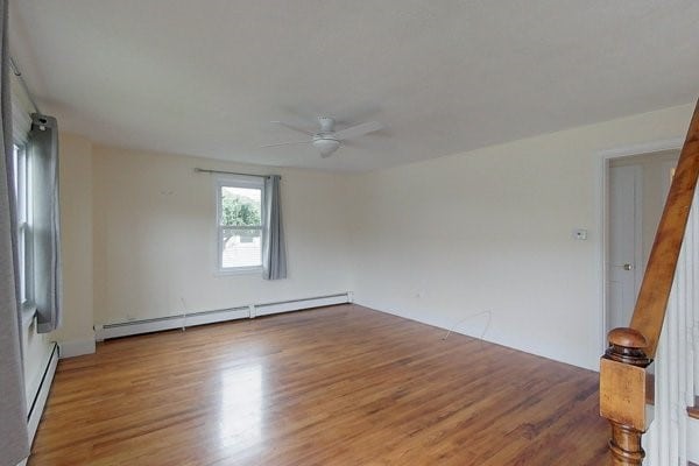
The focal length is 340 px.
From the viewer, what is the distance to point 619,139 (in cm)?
320

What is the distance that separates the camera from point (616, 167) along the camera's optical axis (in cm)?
395

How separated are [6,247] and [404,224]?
4.75m

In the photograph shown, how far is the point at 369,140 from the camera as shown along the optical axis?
3924 millimetres

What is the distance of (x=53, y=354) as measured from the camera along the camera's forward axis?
3.38 m

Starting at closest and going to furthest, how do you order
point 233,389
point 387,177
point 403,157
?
point 233,389 → point 403,157 → point 387,177

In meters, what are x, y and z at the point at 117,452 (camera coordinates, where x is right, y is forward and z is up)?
(-1.44, 2.13, -1.37)

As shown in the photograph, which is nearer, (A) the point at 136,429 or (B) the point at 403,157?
(A) the point at 136,429

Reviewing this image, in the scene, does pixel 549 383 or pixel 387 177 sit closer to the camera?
pixel 549 383

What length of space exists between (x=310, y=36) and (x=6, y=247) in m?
1.62

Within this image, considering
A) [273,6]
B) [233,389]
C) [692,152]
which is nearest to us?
[692,152]

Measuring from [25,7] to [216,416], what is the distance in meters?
2.64

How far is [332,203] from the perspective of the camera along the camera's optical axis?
20.9ft

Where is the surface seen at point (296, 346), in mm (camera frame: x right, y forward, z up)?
(-633, 4090, -1356)

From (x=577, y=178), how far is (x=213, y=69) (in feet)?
11.4

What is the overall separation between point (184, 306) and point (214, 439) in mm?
2935

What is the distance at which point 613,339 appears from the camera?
0.88 metres

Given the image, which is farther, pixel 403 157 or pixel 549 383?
pixel 403 157

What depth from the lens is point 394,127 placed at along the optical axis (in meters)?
3.44

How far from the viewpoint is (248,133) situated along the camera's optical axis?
365cm

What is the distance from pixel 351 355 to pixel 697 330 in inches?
119

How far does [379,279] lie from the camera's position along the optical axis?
5.96 metres

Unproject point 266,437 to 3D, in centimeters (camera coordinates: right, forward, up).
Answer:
(-55, 228, -136)
